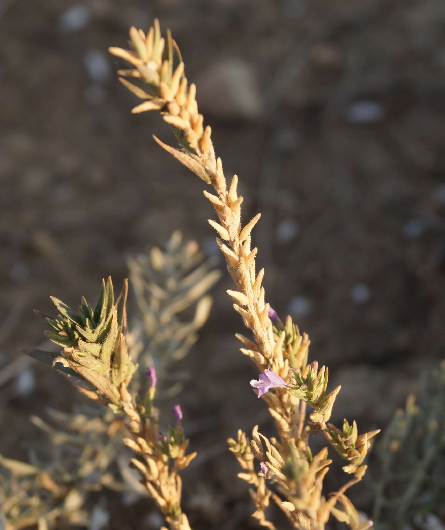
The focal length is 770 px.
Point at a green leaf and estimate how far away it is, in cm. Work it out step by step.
Position in the image: (109, 338)
Opposite edges: (105, 363), (115, 308)
Size in the image = √((115 - 105)² + (363 - 308)²) = 56 px
Real size ≈ 1.2 cm
Depth = focal length · real size / size in the image = 770 · 1.2 / 56 = 16.5 cm
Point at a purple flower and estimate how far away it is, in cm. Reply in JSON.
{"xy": [267, 382], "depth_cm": 16.6}
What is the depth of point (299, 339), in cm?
17.8
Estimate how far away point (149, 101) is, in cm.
15.3
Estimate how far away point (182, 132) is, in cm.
15.6
